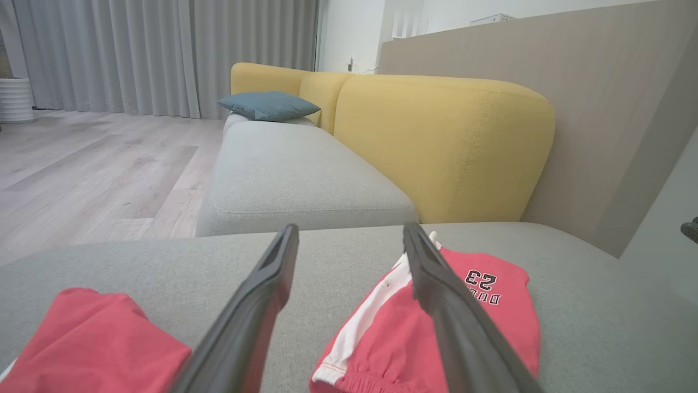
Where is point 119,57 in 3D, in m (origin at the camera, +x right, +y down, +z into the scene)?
(-2.464, -1.624, 2.721)

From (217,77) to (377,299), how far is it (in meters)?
3.686

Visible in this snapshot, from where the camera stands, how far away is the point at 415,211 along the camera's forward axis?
2.508 feet

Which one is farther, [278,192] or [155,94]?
[155,94]

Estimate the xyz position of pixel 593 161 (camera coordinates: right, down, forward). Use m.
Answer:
(0.622, -0.121, 0.654)

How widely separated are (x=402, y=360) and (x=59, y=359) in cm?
24.5

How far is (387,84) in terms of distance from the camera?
1046 mm

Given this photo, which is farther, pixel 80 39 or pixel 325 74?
pixel 80 39

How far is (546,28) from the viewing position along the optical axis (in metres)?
0.747

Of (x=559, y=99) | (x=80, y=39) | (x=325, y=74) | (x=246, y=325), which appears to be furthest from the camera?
(x=80, y=39)

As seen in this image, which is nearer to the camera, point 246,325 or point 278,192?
point 246,325

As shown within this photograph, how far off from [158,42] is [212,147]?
1.750m

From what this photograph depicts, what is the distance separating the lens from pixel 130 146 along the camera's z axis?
191.2 centimetres

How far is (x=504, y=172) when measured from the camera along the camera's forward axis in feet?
2.250

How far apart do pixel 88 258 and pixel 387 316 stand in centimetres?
39.5

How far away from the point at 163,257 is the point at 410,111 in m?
0.776

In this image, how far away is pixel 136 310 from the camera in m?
0.210

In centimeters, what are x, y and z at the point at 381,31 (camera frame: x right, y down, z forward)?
(20.8, -113.2, 167.3)

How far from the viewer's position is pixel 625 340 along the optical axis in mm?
312

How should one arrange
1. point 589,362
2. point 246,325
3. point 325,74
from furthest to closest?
point 325,74 → point 589,362 → point 246,325

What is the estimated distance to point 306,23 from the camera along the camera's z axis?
3.197m

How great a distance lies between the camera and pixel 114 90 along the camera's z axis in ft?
9.335

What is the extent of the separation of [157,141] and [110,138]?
0.322 meters
